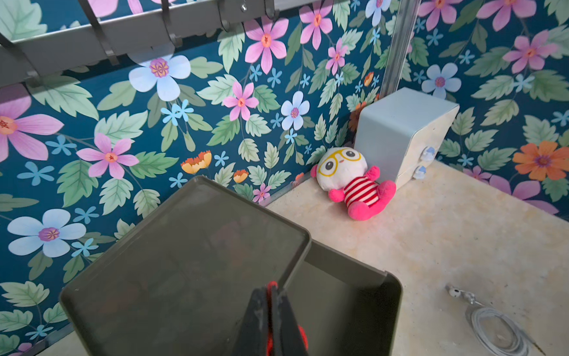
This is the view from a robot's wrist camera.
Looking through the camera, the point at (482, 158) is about 60.8 centimeters away.
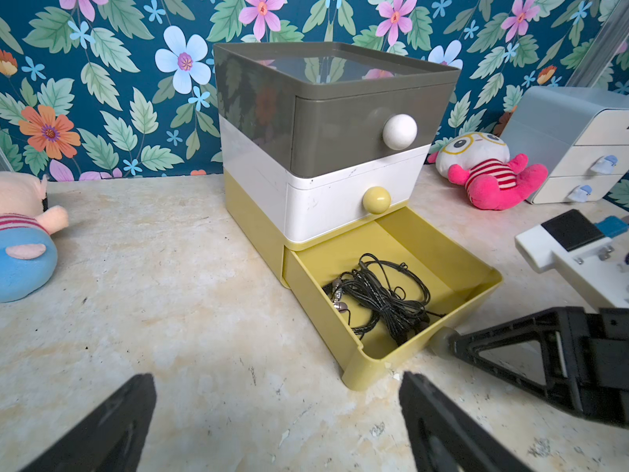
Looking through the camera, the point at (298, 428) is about 22.3 centimeters away.
